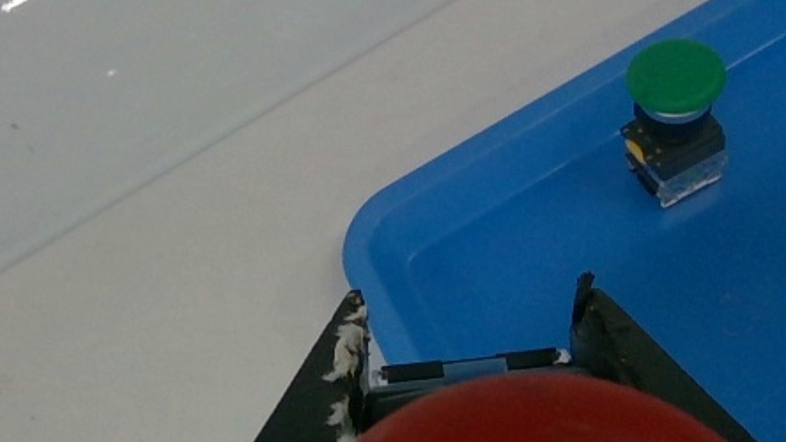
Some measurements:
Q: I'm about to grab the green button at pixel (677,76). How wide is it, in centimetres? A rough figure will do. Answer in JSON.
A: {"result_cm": 4}
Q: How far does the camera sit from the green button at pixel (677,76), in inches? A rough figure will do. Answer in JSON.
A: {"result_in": 11}
